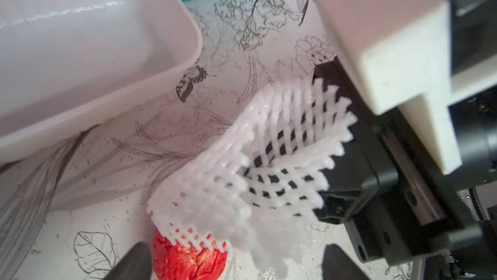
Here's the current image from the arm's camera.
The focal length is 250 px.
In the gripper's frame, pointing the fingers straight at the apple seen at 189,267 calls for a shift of 1.5 in left and 3.7 in down.
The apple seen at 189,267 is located 4.6 in from the end effector's fingertips.
